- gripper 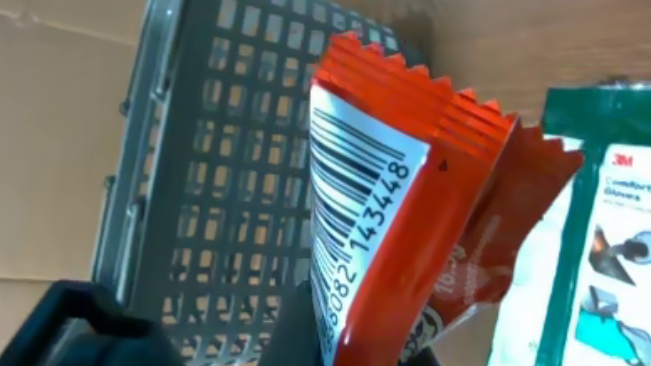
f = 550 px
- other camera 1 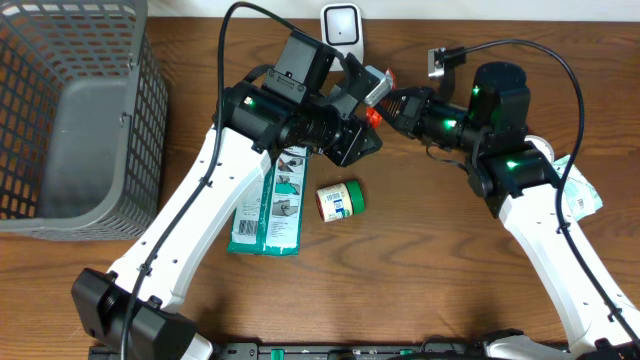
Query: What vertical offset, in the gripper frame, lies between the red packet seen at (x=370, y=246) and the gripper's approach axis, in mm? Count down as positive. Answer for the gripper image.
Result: -28
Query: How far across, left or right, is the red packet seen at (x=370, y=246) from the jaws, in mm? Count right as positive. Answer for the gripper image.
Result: +4
